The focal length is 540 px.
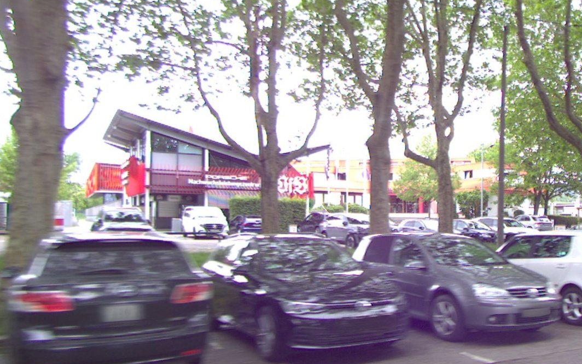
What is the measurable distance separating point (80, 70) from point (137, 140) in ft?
76.9

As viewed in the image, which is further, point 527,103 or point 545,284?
point 527,103

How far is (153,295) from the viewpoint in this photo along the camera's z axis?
4.99 m

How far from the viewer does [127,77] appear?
23151mm

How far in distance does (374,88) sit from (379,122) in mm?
911

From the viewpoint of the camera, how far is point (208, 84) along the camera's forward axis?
24028 mm

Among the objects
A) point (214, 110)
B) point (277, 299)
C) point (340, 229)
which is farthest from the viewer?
point (340, 229)

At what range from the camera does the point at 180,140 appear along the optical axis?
40.6m

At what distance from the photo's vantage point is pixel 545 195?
170 ft

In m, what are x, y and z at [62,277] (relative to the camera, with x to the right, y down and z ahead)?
(-1.90, 0.78, 4.83)

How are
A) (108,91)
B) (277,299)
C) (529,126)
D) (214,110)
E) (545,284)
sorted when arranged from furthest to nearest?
1. (529,126)
2. (214,110)
3. (108,91)
4. (545,284)
5. (277,299)

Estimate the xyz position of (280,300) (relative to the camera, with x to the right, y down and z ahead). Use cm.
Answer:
(-10, 128, 610)

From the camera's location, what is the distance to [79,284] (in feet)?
15.6

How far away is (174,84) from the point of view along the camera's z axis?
22762mm

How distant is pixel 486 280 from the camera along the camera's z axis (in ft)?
22.5

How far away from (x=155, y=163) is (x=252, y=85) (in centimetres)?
2386

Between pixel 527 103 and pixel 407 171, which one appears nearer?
pixel 527 103

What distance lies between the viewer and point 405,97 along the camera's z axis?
1077 inches

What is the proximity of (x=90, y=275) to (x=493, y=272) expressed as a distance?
497 centimetres

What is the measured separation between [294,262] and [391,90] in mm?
4515

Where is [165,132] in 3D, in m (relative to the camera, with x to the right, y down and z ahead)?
(-8.75, -3.33, 40.31)

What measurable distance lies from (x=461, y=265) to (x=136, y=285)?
4392mm

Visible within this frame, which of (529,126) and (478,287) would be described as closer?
(478,287)
